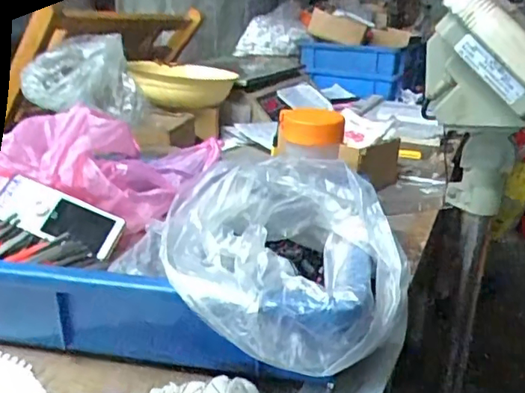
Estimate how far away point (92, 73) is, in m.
0.758
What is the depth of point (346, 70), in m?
1.449
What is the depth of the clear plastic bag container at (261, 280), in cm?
42.2
